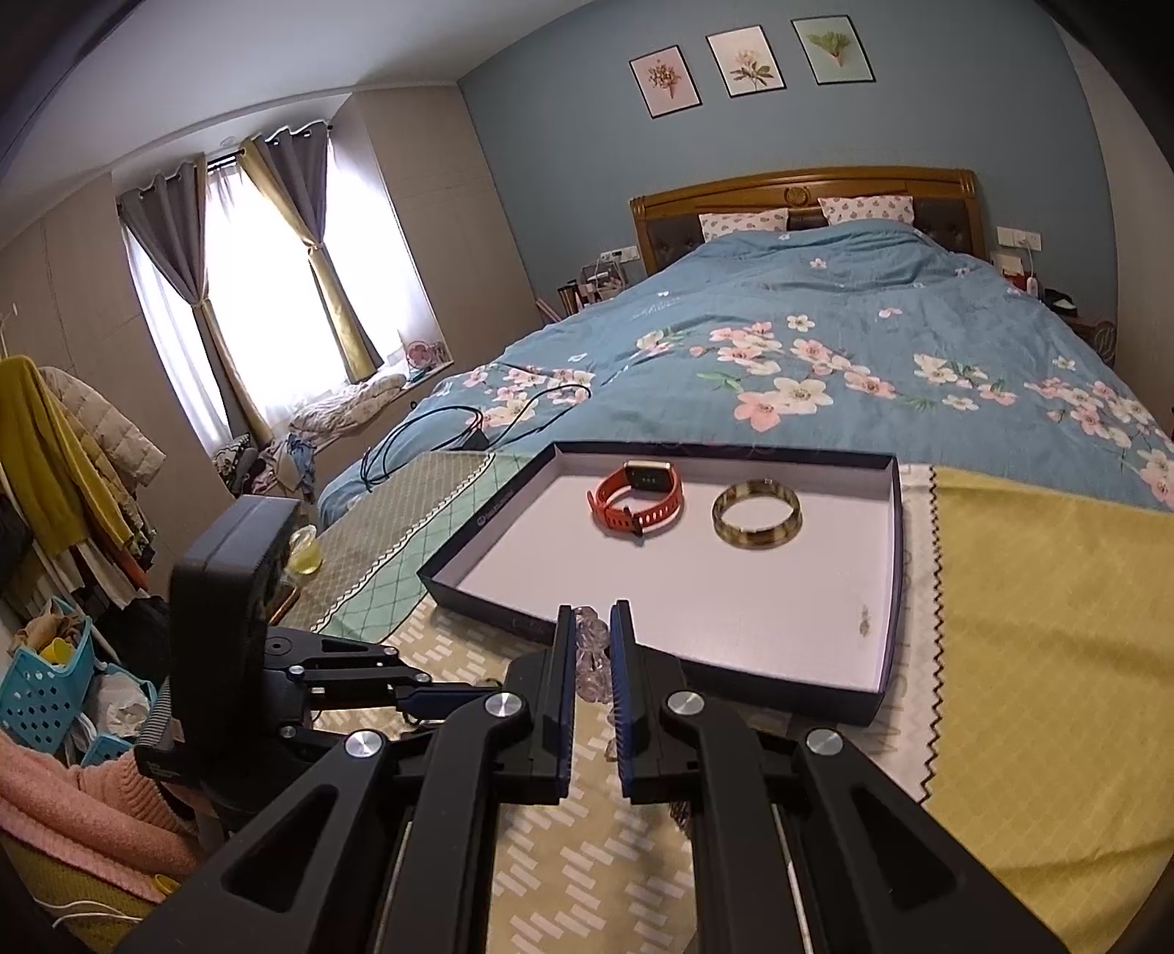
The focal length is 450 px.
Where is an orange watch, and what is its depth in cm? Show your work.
Location: (642, 475)
Edge pixels: (599, 521), (676, 472)
Size in the image = √((676 − 599)² + (521 − 472)²) = 91 px
Physical size ≈ 6.9 cm
Depth = focal length × physical size ÷ size in the image = 450 × 6.9 ÷ 91 = 34.1 cm
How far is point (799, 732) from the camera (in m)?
0.170
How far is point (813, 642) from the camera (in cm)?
20.6
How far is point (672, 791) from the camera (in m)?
0.067
